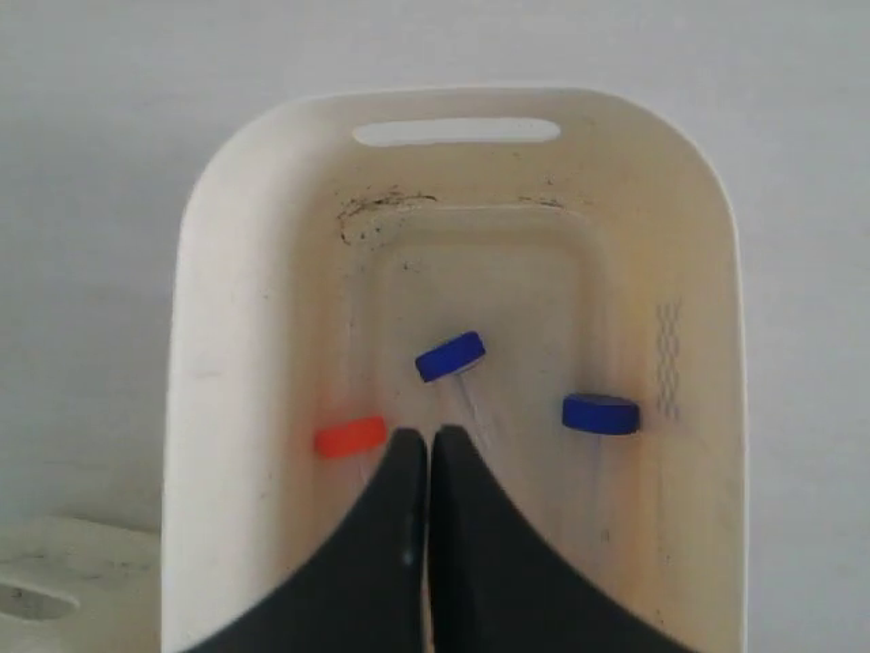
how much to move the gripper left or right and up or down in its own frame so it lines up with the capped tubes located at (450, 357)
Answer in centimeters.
right: 1.1 cm; down: 6.7 cm

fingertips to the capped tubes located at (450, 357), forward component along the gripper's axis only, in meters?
roughly 0.192 m

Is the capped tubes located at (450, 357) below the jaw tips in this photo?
no

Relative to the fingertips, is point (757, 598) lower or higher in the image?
lower

